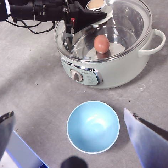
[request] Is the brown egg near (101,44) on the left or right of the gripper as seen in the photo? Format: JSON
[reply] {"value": "right"}
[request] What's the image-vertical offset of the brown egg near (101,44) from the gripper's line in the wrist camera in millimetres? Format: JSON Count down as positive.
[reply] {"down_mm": -18}
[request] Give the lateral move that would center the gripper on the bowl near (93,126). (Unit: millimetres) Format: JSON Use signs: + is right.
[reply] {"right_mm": 56}
